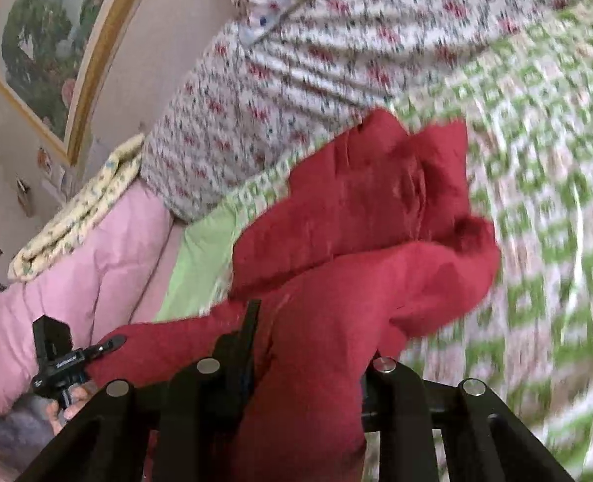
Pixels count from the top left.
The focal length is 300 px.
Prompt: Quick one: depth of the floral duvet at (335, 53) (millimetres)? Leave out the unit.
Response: 503

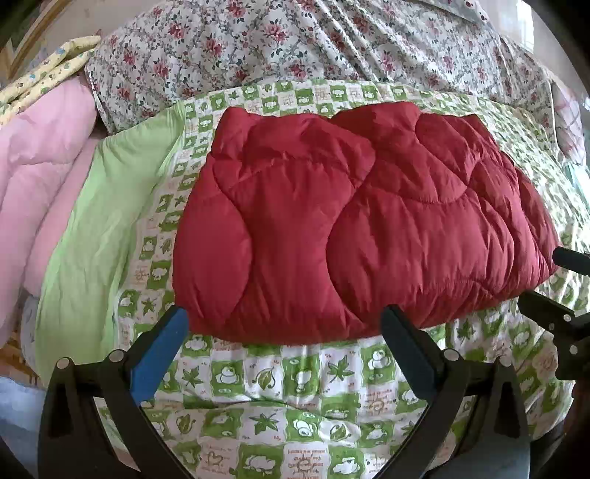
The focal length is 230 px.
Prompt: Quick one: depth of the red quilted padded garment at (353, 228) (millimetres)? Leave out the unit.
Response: 176

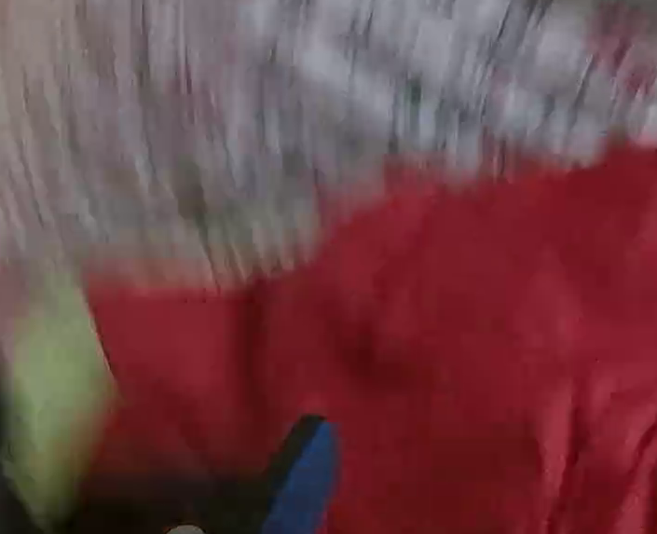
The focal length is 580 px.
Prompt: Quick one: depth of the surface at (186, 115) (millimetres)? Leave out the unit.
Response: 398

